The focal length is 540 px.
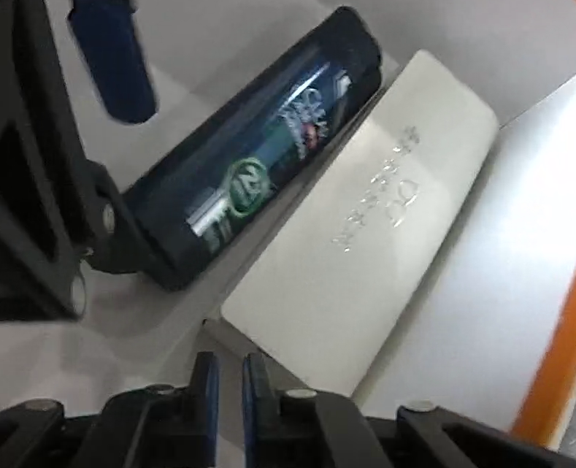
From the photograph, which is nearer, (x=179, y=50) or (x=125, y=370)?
(x=125, y=370)

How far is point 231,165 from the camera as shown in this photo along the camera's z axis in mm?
208

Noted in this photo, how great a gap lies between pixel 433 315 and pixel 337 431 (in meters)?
0.145

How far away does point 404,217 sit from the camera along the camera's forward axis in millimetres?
238

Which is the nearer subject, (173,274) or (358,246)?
(173,274)

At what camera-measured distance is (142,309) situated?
0.215 meters

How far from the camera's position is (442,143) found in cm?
25.4

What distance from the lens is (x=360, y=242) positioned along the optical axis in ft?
0.744

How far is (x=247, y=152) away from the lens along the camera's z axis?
21.3 cm

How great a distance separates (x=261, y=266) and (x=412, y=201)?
7.8 cm

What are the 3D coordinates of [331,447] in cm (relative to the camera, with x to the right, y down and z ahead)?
(0.7, 3.2, 7.8)

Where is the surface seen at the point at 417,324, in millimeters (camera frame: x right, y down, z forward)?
(55, 38, 225)

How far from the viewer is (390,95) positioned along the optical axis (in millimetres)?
250

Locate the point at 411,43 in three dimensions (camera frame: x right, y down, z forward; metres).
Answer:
(0.065, -0.098, 0.267)

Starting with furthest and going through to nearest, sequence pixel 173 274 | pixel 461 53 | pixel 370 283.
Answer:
1. pixel 461 53
2. pixel 370 283
3. pixel 173 274

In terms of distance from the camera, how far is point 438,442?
0.258 feet

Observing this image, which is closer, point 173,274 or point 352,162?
point 173,274

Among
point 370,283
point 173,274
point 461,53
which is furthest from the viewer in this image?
point 461,53

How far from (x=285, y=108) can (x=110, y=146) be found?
0.250 ft

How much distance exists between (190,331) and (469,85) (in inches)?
7.24

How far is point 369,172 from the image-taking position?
0.237 metres

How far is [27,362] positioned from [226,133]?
0.120m
